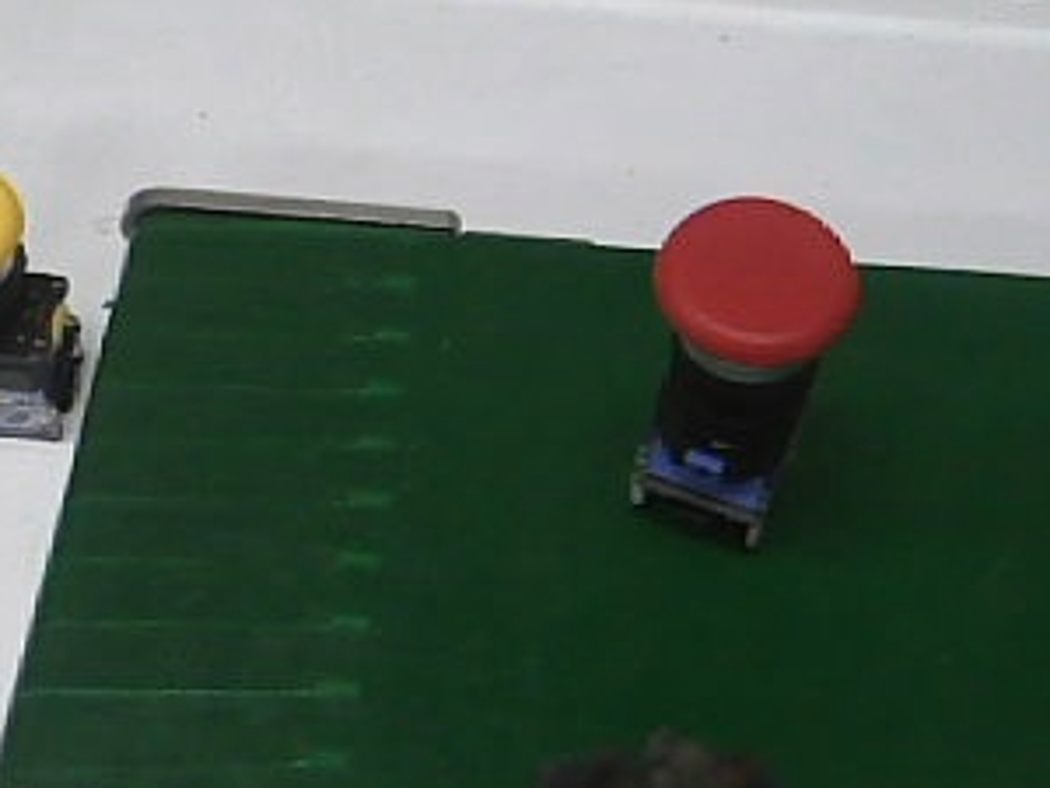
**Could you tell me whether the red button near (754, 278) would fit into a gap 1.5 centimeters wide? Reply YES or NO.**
NO

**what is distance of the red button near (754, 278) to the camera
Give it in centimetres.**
32.1

